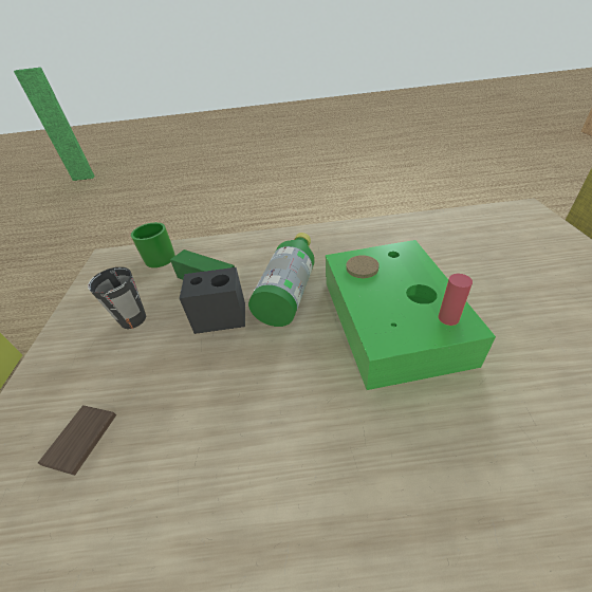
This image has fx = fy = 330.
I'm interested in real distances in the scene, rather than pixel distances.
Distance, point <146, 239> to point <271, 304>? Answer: Around 289 millimetres
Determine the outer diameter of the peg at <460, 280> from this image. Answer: Around 24 millimetres
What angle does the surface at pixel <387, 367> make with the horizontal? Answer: Around 90°
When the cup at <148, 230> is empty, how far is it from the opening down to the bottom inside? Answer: Around 59 millimetres
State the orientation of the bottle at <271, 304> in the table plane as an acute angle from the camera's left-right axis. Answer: Around 75°
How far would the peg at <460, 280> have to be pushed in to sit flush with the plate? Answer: Around 60 millimetres
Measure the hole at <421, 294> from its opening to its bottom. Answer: Around 24 millimetres
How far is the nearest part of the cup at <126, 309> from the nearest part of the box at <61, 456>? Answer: Around 133 millimetres
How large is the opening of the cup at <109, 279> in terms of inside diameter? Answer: Around 56 millimetres
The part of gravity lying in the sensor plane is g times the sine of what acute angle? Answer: Around 48°
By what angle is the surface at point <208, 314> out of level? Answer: Around 90°
